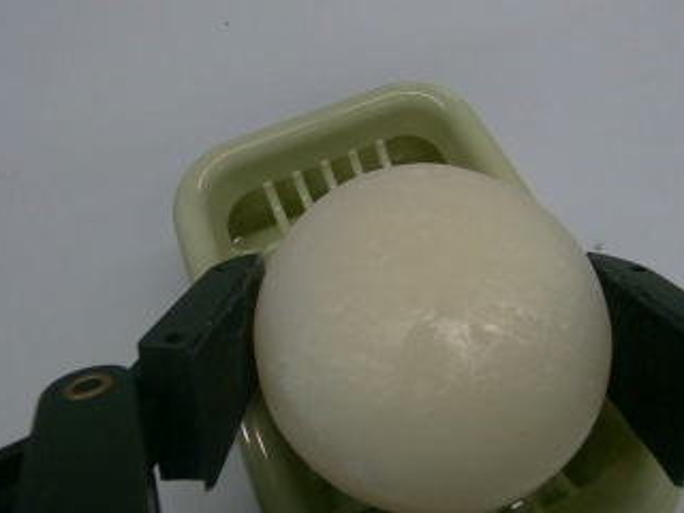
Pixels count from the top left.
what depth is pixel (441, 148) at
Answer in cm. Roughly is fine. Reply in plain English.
It's 13 centimetres away.
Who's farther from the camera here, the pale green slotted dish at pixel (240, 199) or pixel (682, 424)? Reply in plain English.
The pale green slotted dish at pixel (240, 199) lies farther out.
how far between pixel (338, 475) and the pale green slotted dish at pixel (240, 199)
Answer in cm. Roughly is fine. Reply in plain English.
Straight line: 8 centimetres.
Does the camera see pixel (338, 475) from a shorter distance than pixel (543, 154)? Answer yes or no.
yes
